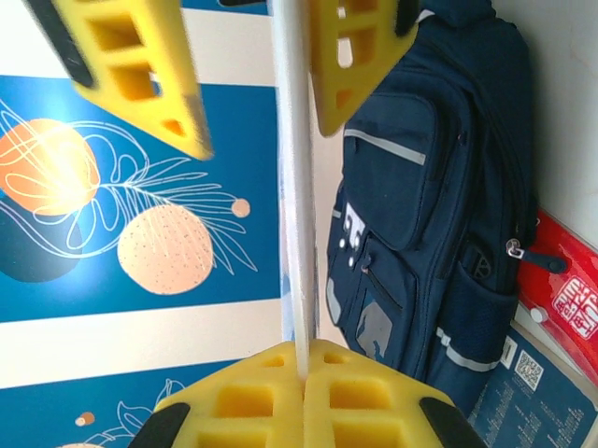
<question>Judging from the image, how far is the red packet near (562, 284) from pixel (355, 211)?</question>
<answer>26.6 cm</answer>
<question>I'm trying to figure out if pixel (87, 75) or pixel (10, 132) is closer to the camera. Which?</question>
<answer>Pixel (87, 75)</answer>
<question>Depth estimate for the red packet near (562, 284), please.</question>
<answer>28.8 cm</answer>
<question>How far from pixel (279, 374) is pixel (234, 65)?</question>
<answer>68.5 cm</answer>
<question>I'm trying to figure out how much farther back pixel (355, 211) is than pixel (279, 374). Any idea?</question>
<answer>43.7 cm</answer>
